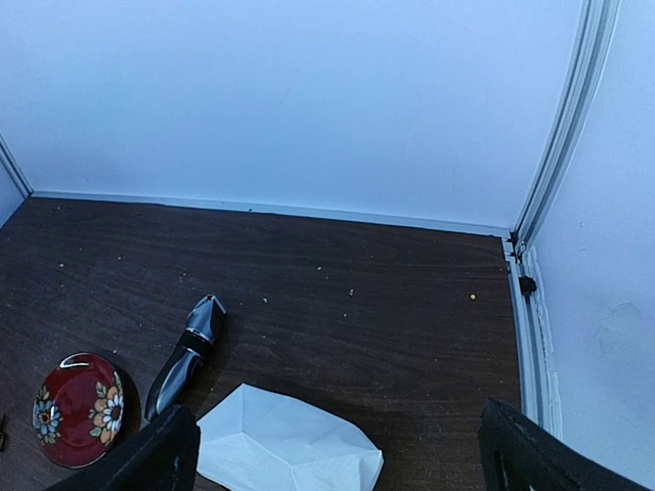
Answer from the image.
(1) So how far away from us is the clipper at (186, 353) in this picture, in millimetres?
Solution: 352 millimetres
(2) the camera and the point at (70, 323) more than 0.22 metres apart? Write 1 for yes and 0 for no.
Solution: 1
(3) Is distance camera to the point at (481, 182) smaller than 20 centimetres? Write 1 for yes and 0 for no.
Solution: 0
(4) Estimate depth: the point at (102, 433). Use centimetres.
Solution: 30.4 centimetres
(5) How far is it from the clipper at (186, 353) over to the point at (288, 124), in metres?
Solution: 0.330 metres
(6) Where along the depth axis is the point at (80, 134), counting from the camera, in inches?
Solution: 21.5 inches
